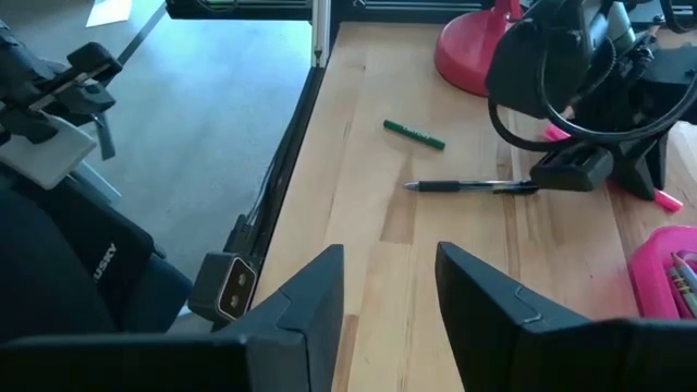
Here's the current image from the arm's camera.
Distance from the fingertips to the black pen @ x=469, y=186: 25.8 centimeters.
From the end effector fingertips to the short green pencil @ x=414, y=133 it is 29.5 centimeters.
